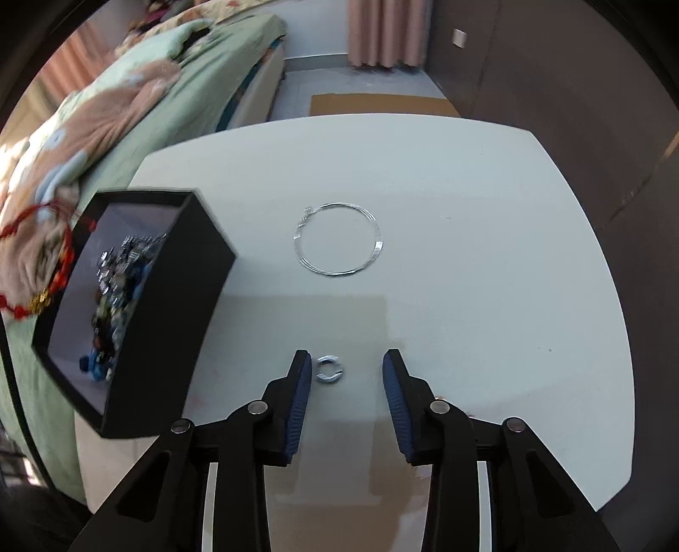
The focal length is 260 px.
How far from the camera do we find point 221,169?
0.618 feet

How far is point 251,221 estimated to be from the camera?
0.17 metres

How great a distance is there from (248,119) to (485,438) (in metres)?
0.84

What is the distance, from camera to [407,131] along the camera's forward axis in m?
0.20

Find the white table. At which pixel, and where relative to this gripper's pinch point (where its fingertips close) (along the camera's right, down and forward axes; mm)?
(467, 212), offset (84, -92, 31)

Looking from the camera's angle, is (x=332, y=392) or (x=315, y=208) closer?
(x=332, y=392)

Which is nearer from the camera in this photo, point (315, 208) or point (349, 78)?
point (315, 208)

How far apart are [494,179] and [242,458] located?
0.23 meters

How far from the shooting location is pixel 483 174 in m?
0.17

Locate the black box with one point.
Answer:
[178,297]

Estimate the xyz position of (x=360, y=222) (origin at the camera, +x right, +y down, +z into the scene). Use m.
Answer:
(0.011, -0.044, 0.161)

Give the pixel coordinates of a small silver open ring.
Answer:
[330, 370]

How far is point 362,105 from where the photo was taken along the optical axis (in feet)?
3.10

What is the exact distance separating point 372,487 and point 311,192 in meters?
0.18

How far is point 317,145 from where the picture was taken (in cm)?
19.2

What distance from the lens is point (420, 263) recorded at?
148mm

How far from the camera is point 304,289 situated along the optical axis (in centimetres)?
14.5

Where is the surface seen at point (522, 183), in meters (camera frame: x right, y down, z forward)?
(0.152, -0.093, 0.169)

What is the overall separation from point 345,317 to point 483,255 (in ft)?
0.31

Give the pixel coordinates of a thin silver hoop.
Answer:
(337,239)

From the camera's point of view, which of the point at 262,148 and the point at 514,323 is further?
the point at 262,148
